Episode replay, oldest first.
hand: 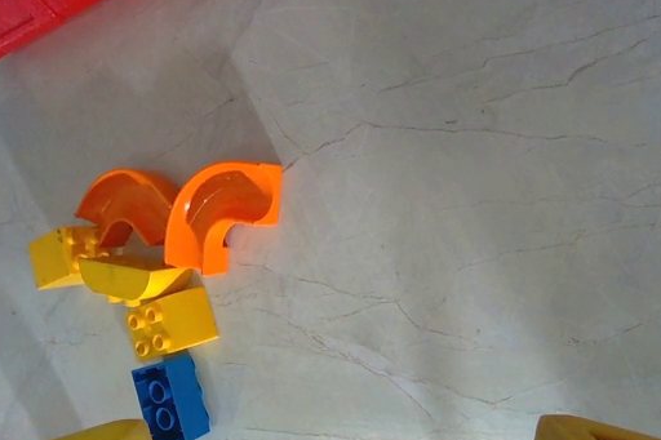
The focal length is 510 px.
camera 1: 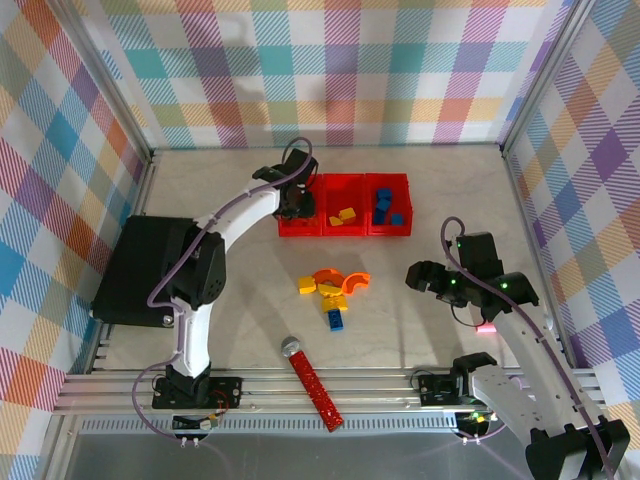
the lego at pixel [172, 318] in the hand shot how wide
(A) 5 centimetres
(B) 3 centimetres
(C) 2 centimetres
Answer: B
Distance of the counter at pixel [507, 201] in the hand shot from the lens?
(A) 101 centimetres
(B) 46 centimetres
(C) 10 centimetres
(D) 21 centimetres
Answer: D
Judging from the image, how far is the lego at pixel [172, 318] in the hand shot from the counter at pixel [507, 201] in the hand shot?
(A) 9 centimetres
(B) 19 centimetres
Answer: B
